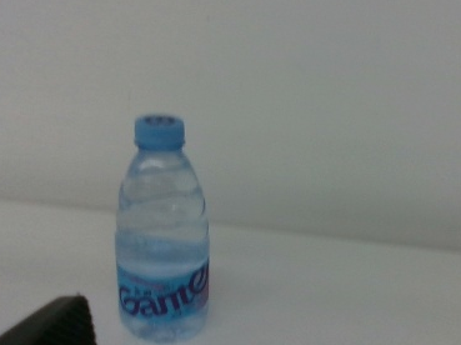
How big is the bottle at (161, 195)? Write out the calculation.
Actual span: about 16.1 cm
Edges: (161, 115), (161, 341)
Span in the image = 341 - 115 = 226 px
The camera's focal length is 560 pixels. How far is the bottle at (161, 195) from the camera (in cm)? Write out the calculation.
Depth = focal length * actual span / span in the image = 560 * 16.1 / 226 = 39.9 cm
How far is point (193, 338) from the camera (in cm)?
43.0
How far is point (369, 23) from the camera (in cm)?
55.3
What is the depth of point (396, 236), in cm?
64.2
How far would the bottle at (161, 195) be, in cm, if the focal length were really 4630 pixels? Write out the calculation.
Depth = focal length * actual span / span in the image = 4630 * 16.1 / 226 = 329.8 cm
